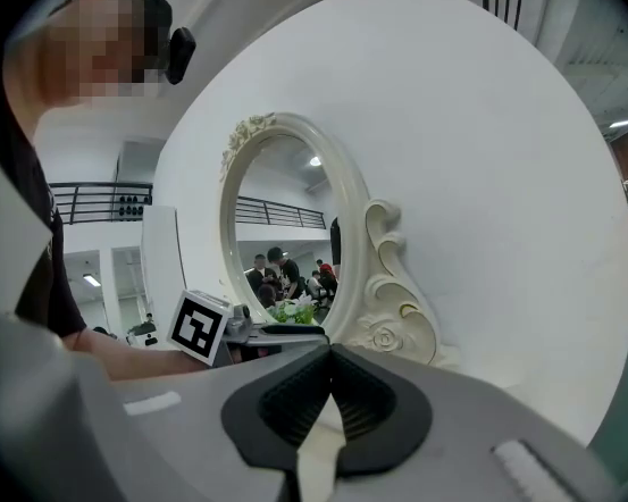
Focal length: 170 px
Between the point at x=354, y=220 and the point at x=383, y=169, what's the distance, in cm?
10.7 cm.
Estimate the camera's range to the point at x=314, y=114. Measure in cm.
34.6 cm.
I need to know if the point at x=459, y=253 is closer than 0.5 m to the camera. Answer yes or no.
Yes.
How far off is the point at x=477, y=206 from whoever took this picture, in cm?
19.2 cm.
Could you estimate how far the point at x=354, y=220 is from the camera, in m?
0.287 m.
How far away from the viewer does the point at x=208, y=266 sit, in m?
0.762 m.
